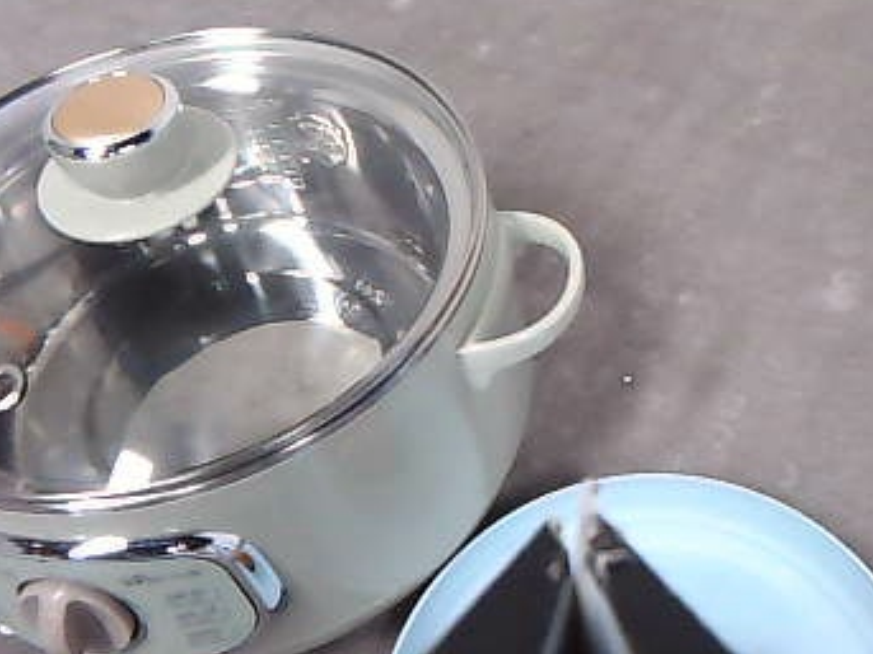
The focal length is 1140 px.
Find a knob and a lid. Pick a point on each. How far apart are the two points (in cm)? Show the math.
Knob: at (75, 622), depth ≈ 38.8 cm
Lid: at (159, 268), depth ≈ 52.7 cm
Difference in the image plane ≈ 12.8 cm
Depth difference = 52.7 − 38.8 = 13.9 cm
Total distance = √(difference in the image plane² + depth difference²) = √(12.8² + 13.9²) = 18.9 cm
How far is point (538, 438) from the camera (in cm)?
51.9
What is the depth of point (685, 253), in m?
0.586
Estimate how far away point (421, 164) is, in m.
0.470
